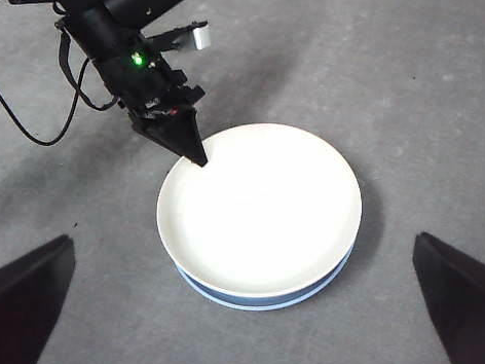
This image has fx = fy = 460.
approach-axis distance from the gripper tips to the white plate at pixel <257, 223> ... 31.4 cm.
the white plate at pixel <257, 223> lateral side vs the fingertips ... Right.
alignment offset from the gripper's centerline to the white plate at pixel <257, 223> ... Right by 1.4 cm, down by 18.7 cm.
